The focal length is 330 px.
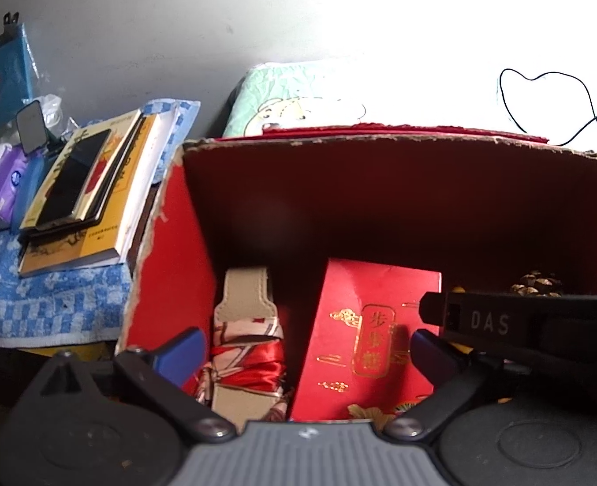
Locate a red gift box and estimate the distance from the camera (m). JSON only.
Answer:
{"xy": [371, 311], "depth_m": 0.206}

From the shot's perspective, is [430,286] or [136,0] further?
[136,0]

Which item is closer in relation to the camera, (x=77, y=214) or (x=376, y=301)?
(x=376, y=301)

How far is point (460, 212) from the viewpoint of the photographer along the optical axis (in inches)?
8.62

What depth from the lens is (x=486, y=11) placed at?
1.256 feet

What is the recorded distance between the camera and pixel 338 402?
17.5 centimetres

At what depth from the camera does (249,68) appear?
0.527m

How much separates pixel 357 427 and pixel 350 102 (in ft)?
1.434

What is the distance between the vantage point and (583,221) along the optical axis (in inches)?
7.14

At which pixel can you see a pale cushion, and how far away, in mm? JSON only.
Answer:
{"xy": [292, 99], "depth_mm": 441}

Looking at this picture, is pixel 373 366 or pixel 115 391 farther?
pixel 373 366

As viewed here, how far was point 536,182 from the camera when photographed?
0.186m

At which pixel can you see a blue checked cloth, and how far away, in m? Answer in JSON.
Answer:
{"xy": [36, 311], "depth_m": 0.297}

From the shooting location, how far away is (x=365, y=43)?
477 millimetres

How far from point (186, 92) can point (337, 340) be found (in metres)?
0.562

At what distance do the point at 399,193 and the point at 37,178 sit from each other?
22.66 inches

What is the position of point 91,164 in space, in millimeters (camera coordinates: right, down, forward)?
(-290, -111, 378)

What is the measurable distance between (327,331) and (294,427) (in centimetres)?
14.4

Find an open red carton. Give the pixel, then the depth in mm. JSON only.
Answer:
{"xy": [169, 241], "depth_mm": 163}

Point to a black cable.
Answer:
(590, 100)

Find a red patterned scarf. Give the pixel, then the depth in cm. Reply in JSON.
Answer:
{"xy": [248, 338], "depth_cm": 21.0}

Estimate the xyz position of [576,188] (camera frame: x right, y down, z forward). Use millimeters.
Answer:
(214, -45, 179)

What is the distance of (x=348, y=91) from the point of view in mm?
439
